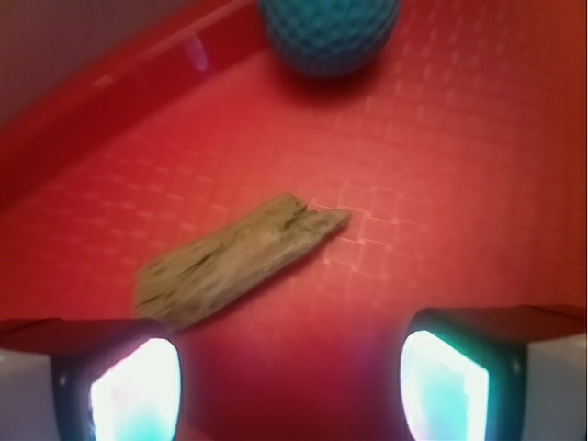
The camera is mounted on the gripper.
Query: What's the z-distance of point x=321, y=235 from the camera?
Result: around 88 mm
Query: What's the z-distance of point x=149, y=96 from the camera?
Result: around 108 mm
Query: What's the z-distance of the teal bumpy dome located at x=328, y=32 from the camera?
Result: around 80 mm
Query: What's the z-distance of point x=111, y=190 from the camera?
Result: around 108 mm
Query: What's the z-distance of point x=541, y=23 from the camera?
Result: around 101 mm
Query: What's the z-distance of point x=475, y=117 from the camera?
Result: around 97 mm
